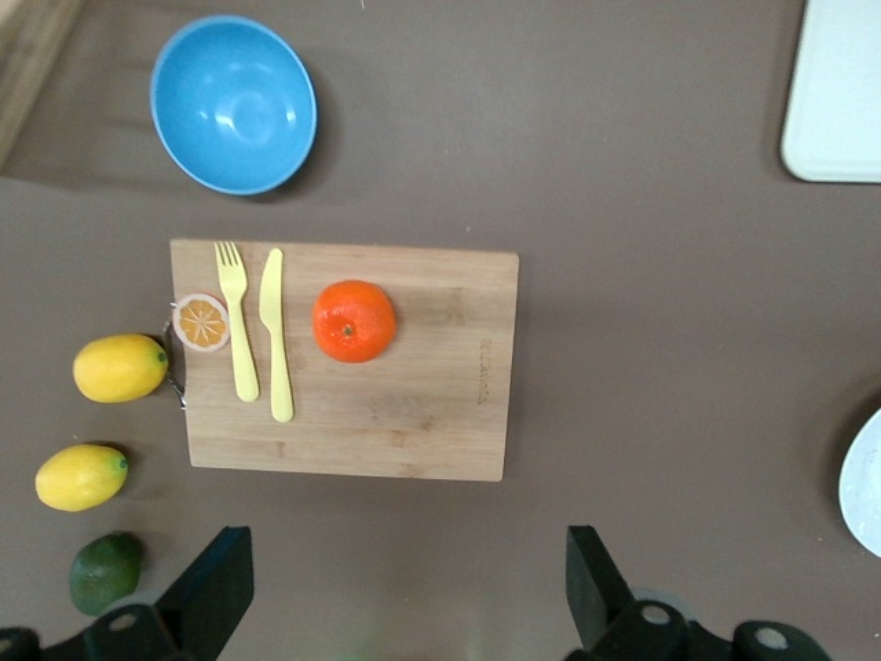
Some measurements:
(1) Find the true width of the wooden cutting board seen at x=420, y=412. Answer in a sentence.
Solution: I'd estimate 32.4 cm.
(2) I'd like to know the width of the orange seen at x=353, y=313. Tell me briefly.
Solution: Maybe 7.3 cm.
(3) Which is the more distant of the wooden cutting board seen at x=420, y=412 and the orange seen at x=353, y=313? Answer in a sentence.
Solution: My answer is the wooden cutting board.
